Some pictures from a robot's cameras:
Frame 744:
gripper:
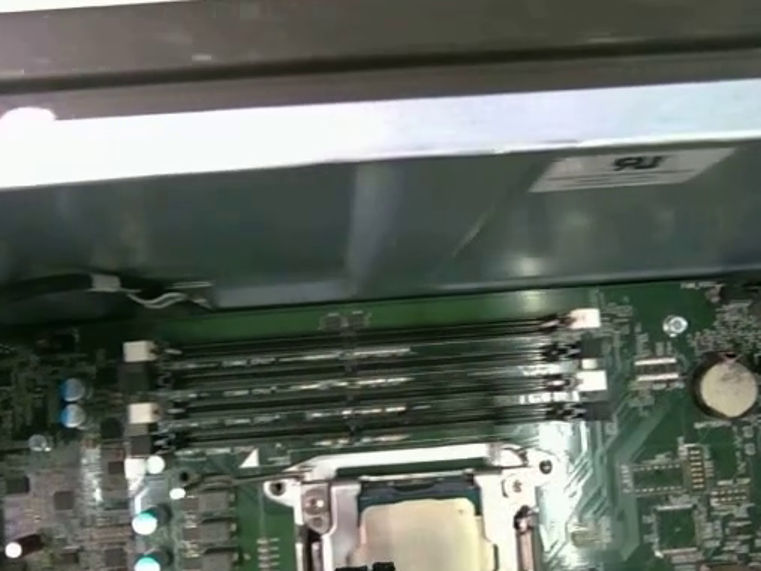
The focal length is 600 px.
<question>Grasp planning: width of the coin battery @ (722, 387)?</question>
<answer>Width-wise, the coin battery @ (722, 387) comes in at 0.9in.</answer>
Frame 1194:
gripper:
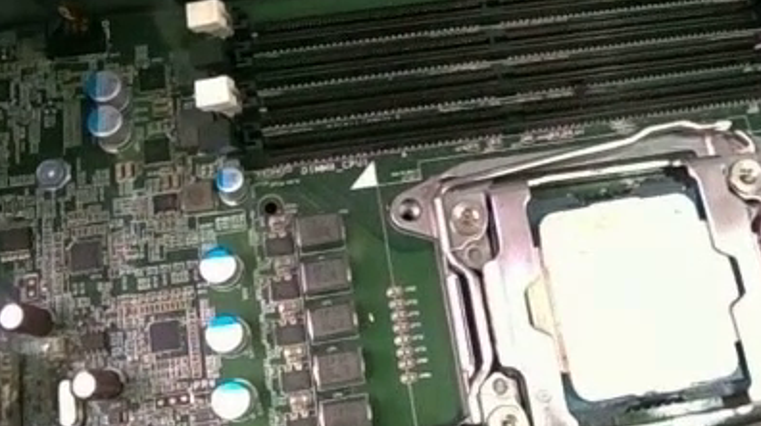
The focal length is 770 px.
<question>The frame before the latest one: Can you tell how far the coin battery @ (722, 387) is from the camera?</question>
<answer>The distance from the camera to the coin battery @ (722, 387) is 8.1in.</answer>
